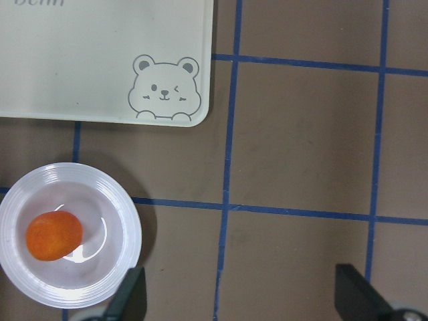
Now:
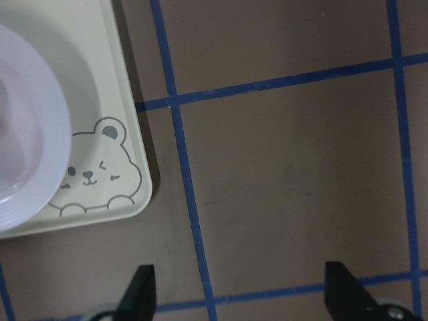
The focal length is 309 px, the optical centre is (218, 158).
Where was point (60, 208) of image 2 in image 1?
[138, 112]
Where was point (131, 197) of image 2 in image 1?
[190, 115]
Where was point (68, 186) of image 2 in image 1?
[148, 98]
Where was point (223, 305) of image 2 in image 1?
[233, 211]
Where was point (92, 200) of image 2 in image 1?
[162, 111]
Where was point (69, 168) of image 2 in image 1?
[153, 85]
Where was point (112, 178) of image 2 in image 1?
[180, 99]
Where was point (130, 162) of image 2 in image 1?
[196, 91]
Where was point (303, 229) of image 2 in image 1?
[302, 166]
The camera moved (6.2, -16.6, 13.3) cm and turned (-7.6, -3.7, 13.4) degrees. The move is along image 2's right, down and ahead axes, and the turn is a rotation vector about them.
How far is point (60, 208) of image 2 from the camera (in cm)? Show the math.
Match in image 1: (138, 112)
Lens distortion: small
Without the rotation = (138, 112) rotated by (7.6, 3.7, -13.4) degrees = (144, 88)
Parallax in y = 88 - 208 = -120 px
Pixels from centre = 88 - 158 = -70 px
Depth = (focal length * move down - pixels from centre * move ahead) / parallax = (309 * (-16.6) - (-70) * 13.3) / (-120) = (-5129.4 - (-931)) / (-120) = -4198.4 / (-120) = 35.0 cm
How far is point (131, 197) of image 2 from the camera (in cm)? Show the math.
Match in image 1: (190, 115)
Lens distortion: small
Without the rotation = (190, 115) rotated by (7.6, 3.7, -13.4) degrees = (195, 78)
Parallax in y = 78 - 197 = -119 px
Pixels from centre = 78 - 158 = -80 px
Depth = (focal length * move down - pixels from centre * move ahead) / parallax = (309 * (-16.6) - (-80) * 13.3) / (-119) = (-5129.4 - (-1064)) / (-119) = -4065.4 / (-119) = 34.2 cm
